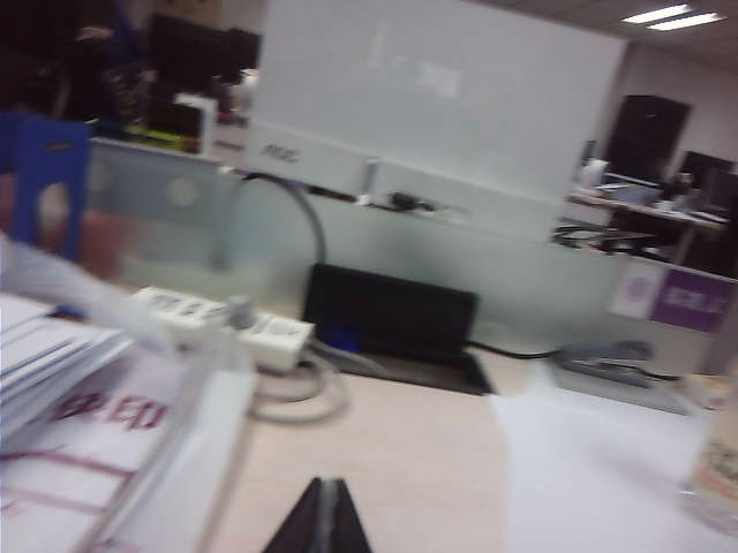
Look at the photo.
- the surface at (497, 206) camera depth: 0.840 m
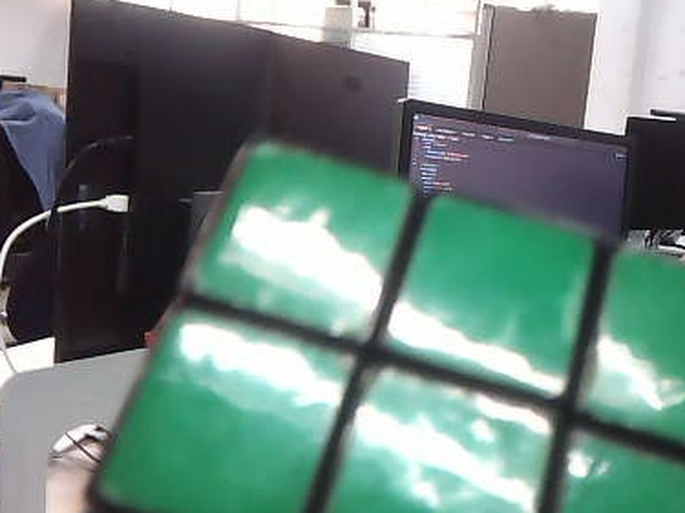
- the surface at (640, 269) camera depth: 0.080 m
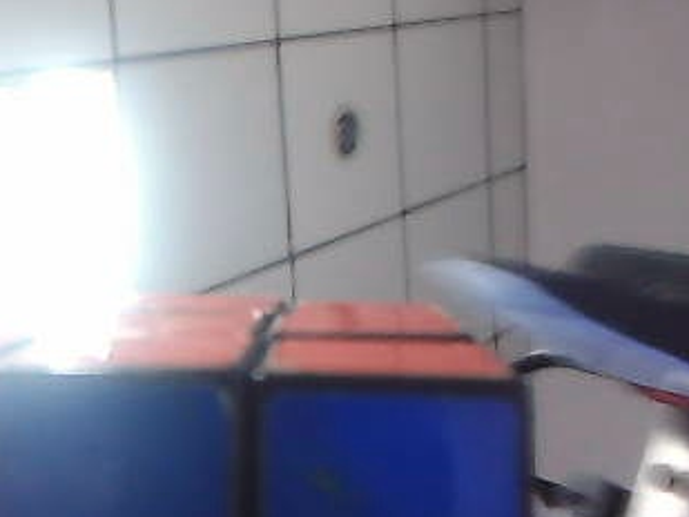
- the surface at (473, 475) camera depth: 0.070 m
